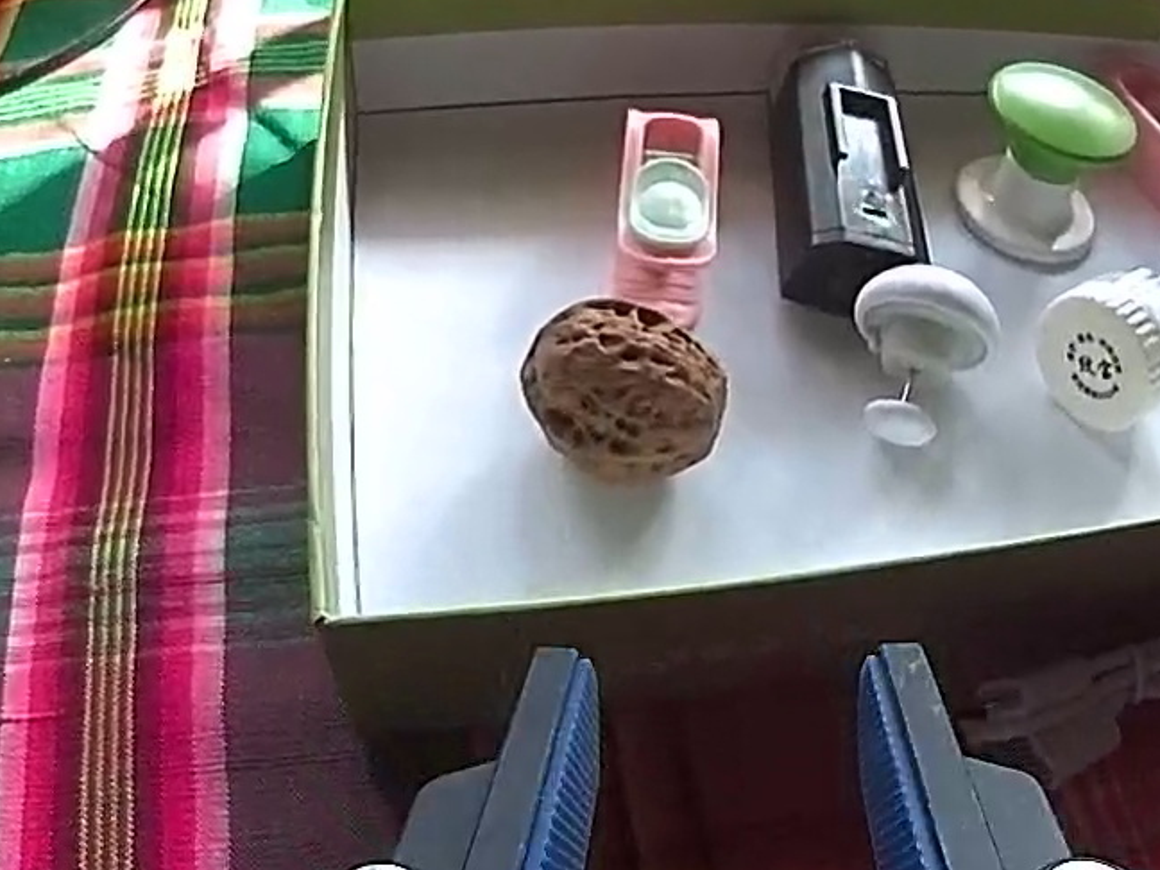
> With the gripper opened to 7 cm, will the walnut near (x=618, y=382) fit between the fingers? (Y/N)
Y
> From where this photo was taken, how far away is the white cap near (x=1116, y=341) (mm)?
about 186 mm
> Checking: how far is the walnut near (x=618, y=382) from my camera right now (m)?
about 0.161 m
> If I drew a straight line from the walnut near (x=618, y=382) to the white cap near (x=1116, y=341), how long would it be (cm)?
about 8.8 cm
